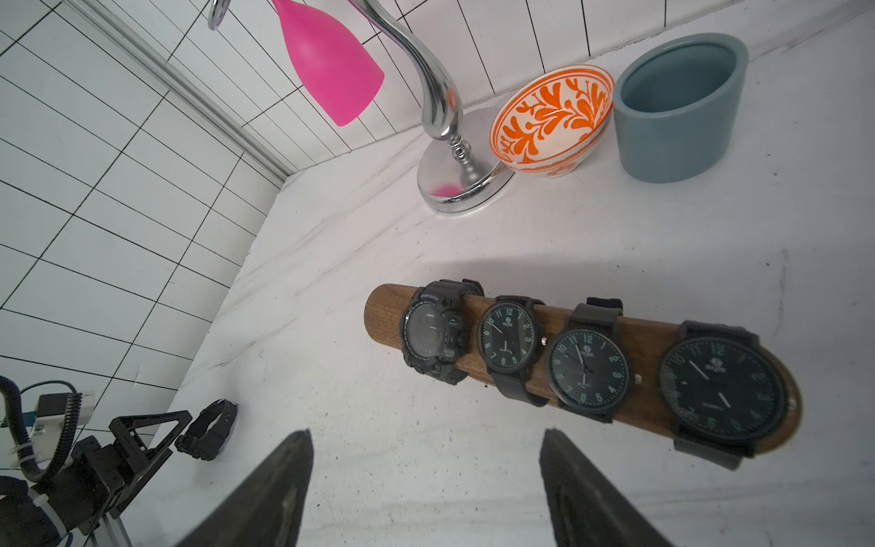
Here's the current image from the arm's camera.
Prompt: A sideways reach starts at the watch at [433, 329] and ends at the blue-grey cup. Which image direction is that, right or left?
A. left
B. right
Response: B.

Prompt: Relative to the blue-grey cup, which way, left or right in the camera view, is the gripper's sideways misalignment?
A. left
B. right
Response: A.

Prompt: Cropping slivers off the image's upper edge, which object is lost sooner, the blue-grey cup or the watch?
A. the blue-grey cup
B. the watch
Response: A.

